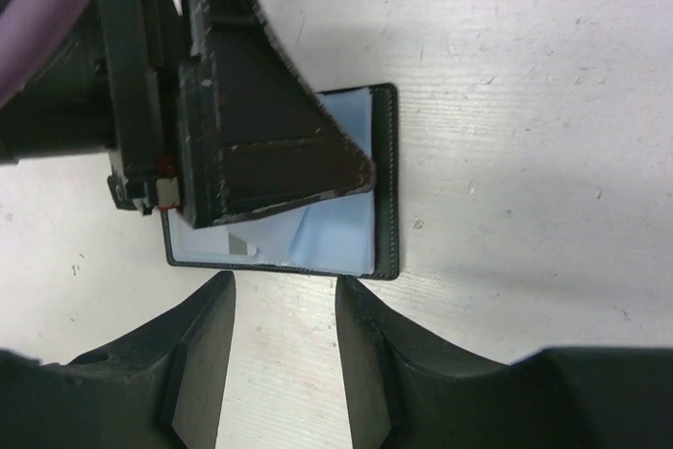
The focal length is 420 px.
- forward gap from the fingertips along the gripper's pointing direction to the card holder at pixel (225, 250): 8.0 cm
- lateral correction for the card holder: Left
